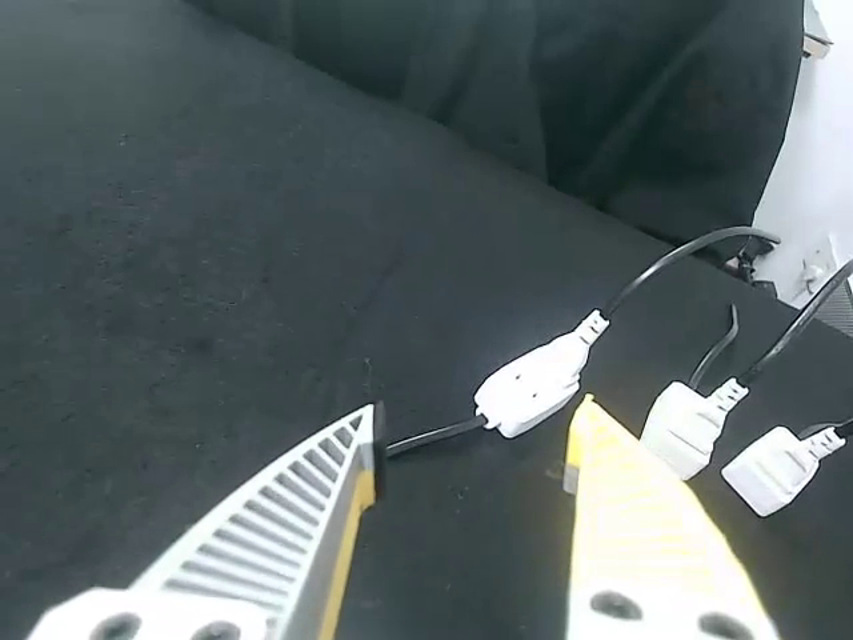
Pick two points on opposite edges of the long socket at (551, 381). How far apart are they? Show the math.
Physical size ~ 2.8 cm
Edge pixels: (532, 350), (563, 400)
Size in the image = sqrt((563 - 532)**2 + (400 - 350)**2) = 59 px
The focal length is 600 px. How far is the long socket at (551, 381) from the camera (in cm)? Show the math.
Depth = focal length * physical size / size in the image = 600 * 2.8 / 59 = 28.5 cm
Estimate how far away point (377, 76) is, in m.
0.471
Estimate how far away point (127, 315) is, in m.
0.267
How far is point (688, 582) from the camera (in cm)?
7.7
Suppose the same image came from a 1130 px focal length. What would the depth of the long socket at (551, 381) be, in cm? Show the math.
Depth = focal length * physical size / size in the image = 1130 * 2.8 / 59 = 53.6 cm
